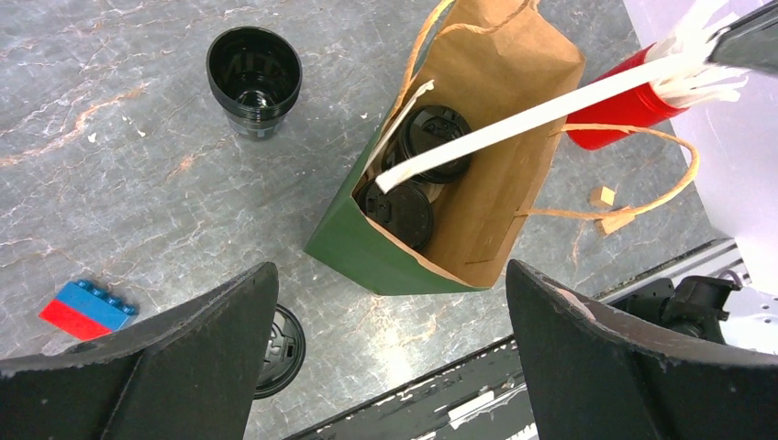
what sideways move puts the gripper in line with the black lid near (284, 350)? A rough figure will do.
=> Left by 4 inches.
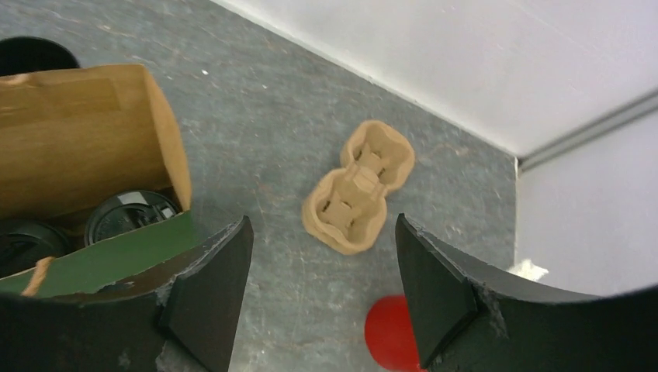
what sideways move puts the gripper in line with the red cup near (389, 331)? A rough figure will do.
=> Right by 3 inches.
